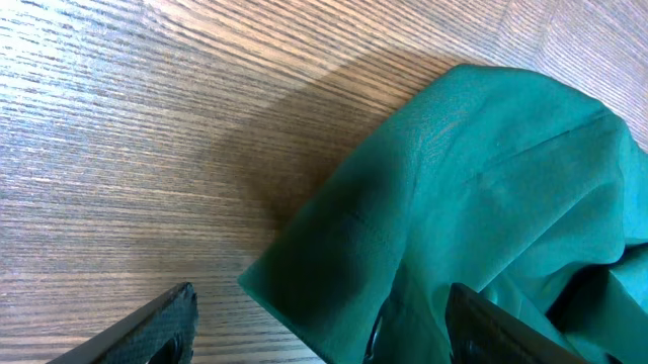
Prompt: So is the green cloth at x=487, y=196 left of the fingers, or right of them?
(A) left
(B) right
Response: B

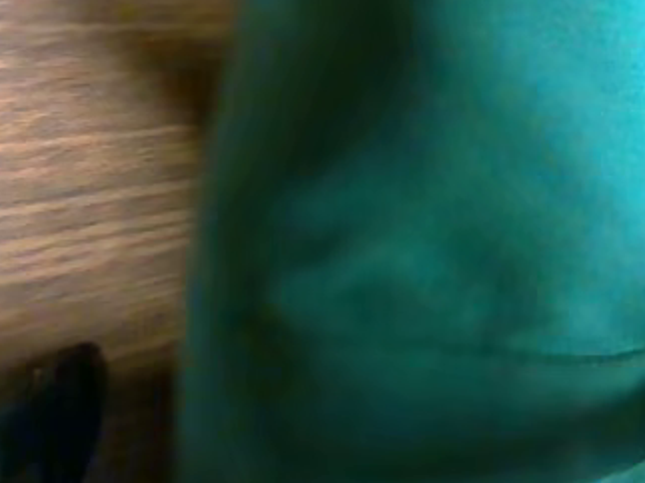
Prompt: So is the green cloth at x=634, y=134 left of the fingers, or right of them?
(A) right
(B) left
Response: A

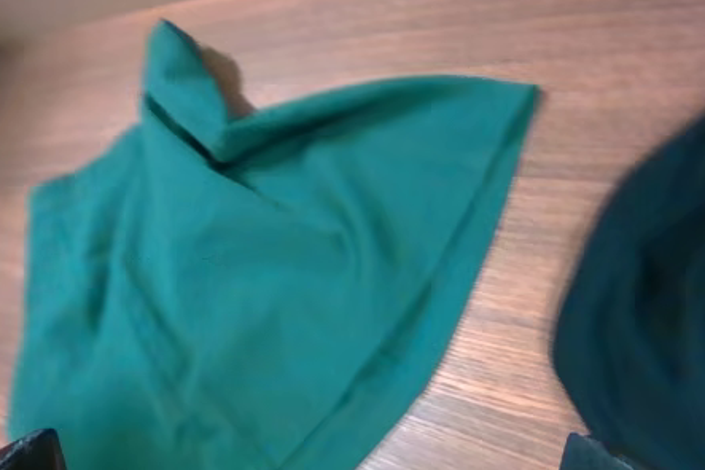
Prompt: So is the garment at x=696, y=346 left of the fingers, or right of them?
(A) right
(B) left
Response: A

